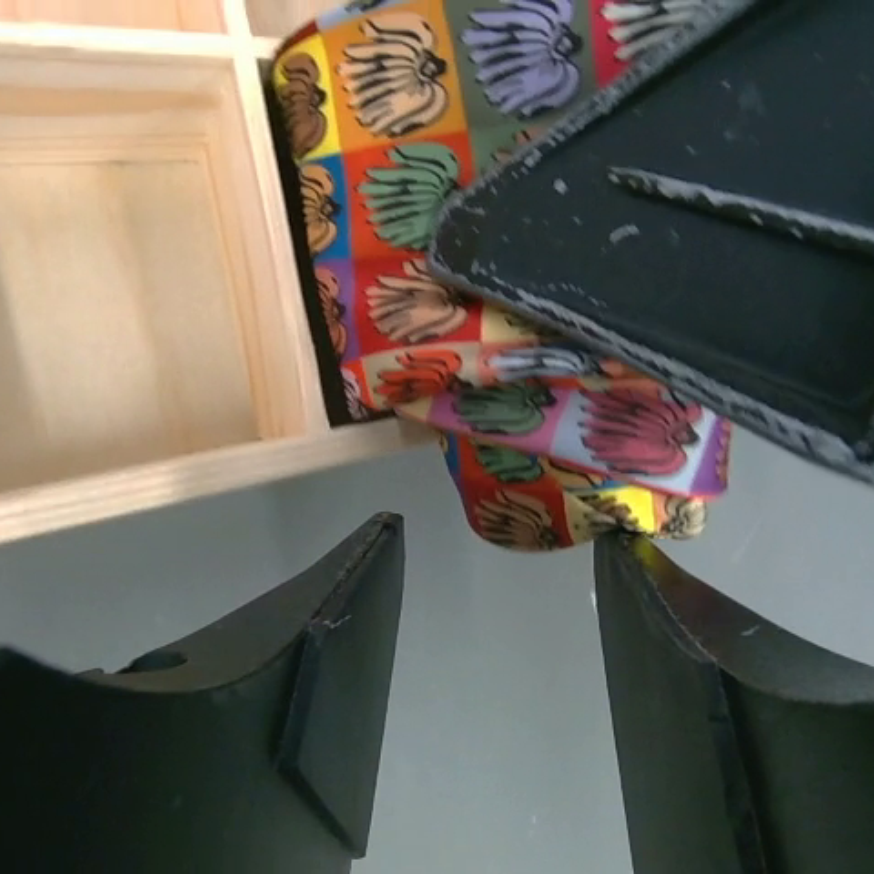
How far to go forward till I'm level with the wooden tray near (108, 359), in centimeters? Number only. 3.5
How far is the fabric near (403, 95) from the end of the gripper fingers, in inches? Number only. 3.3
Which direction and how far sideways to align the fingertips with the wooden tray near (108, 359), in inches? 3.5 to the left
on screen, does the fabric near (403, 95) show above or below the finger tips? above
